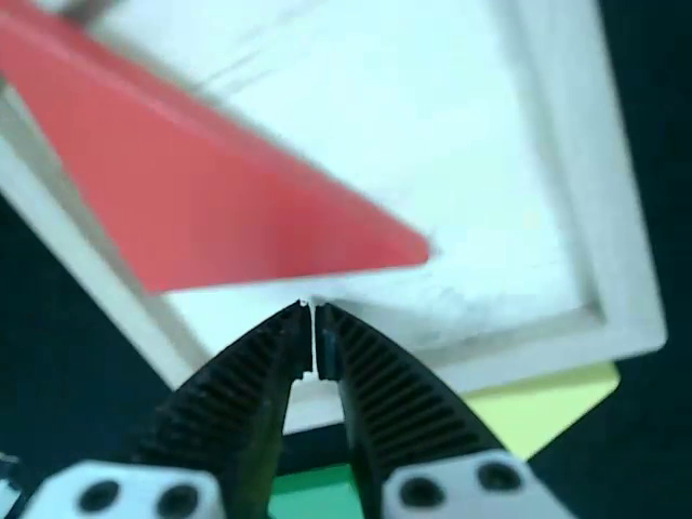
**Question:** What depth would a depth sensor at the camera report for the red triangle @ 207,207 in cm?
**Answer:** 11.1 cm

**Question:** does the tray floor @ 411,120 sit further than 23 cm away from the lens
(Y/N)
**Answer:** N

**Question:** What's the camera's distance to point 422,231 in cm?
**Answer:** 11.3 cm

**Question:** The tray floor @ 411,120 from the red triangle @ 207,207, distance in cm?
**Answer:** 4.9 cm

